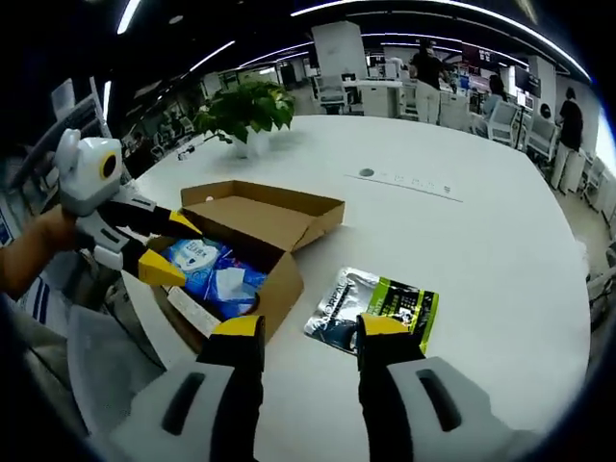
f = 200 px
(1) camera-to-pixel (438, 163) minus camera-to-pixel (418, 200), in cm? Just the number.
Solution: 9.4
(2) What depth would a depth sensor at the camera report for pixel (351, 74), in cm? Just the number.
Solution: 375.8
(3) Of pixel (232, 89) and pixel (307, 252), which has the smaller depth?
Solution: pixel (307, 252)
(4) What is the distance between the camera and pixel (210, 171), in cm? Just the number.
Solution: 72.8
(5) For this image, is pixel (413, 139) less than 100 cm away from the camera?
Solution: Yes
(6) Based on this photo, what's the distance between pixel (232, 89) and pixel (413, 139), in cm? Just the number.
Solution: 64.6
